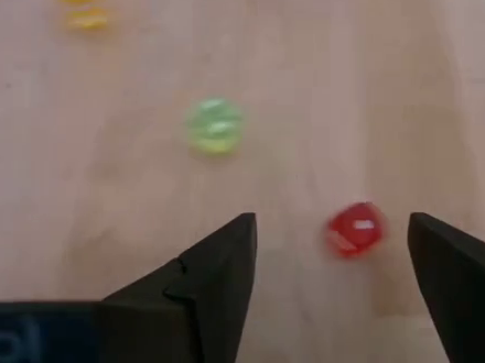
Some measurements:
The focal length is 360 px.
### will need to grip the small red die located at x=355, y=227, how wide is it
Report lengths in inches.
0.7 inches.

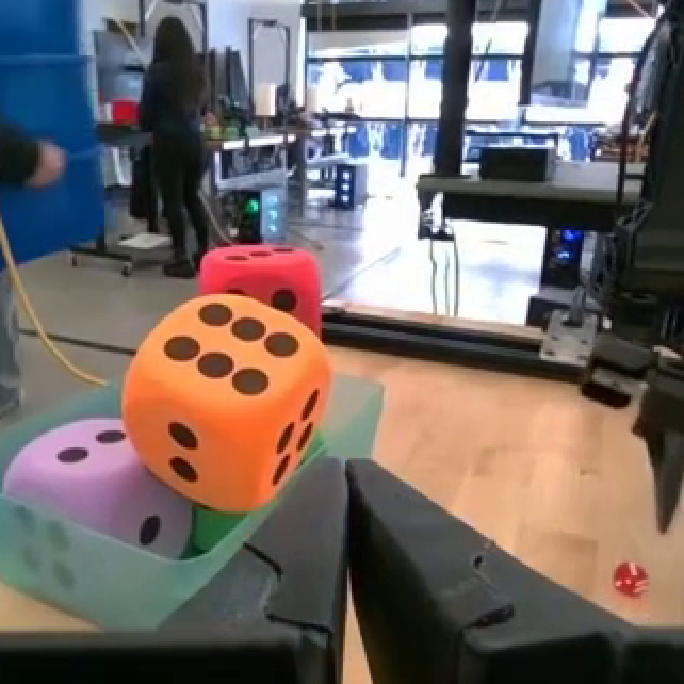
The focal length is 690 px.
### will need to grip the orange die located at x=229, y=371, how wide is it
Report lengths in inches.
3.6 inches.

